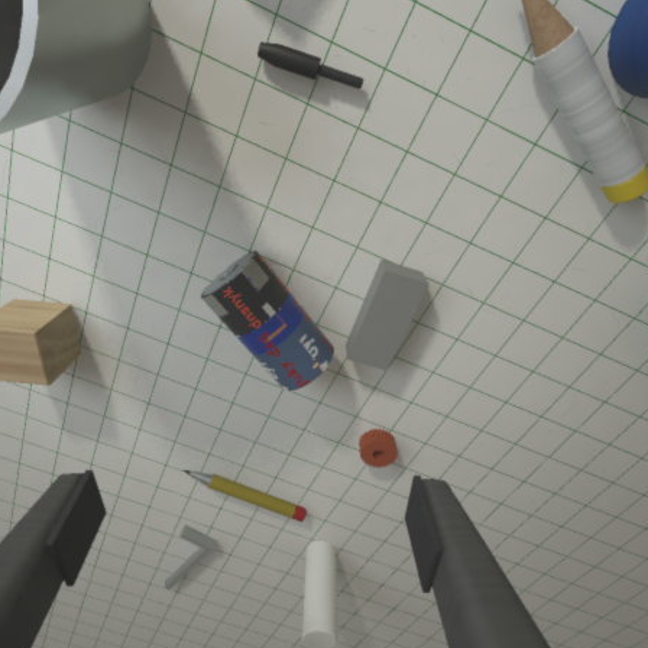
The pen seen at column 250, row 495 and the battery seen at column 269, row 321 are 145 mm apart.
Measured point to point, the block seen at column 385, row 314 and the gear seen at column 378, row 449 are 90 mm apart.
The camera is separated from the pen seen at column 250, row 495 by 266 mm.
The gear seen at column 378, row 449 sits 242 mm from the camera.
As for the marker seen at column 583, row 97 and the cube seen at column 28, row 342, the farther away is the cube.
